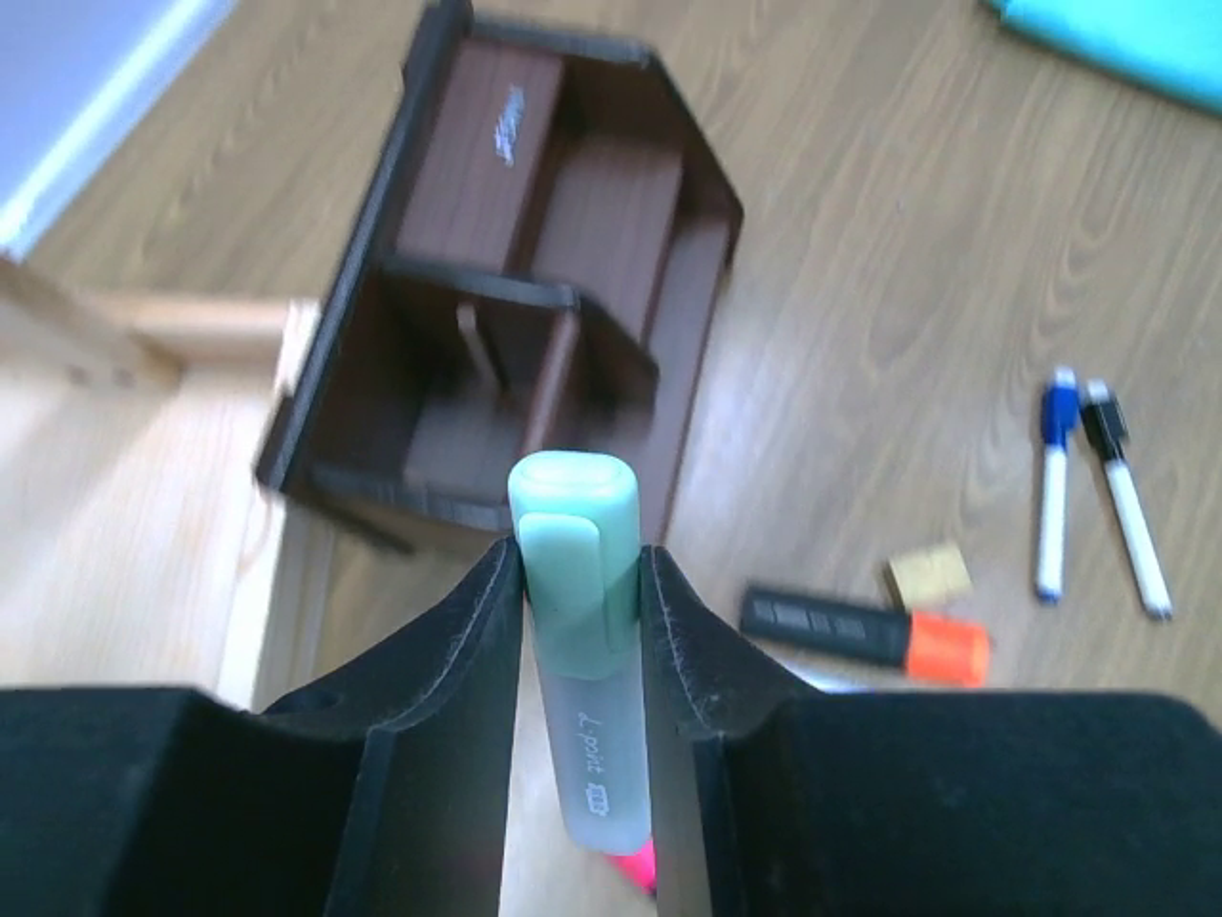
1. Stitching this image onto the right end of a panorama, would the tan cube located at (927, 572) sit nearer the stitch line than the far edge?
no
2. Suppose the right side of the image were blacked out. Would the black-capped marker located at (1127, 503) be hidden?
yes
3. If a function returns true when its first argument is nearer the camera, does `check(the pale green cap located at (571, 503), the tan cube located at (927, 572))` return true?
yes
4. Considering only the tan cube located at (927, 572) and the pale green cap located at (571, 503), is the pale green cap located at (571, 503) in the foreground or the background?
the foreground
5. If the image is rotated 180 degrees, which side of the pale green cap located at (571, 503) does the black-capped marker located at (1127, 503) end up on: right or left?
left
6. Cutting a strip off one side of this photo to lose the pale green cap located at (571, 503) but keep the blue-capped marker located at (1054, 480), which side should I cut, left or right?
left
